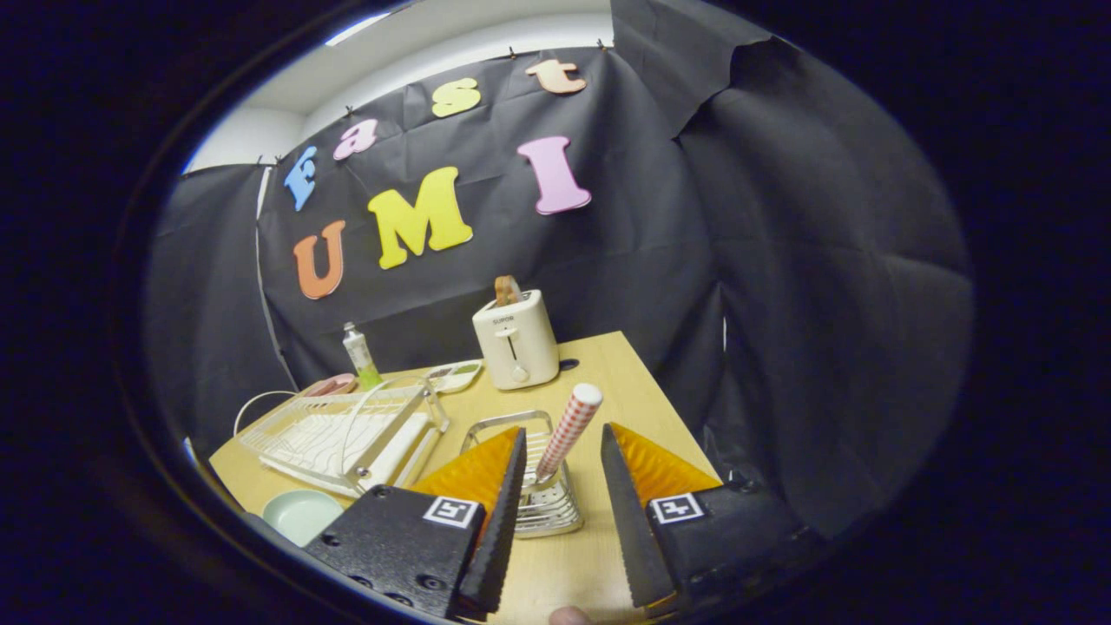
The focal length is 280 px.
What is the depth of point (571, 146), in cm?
71.1
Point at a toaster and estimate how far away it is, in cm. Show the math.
Location: (515, 339)
Edges: (482, 353), (552, 331)
Size in the image = √((552 - 482)² + (353 - 331)²) = 73 px
Physical size ≈ 13.4 cm
Distance from the camera = focal length × physical size / size in the image = 280 × 13.4 / 73 = 51.4 cm
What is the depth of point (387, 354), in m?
0.819
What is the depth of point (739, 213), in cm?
54.5
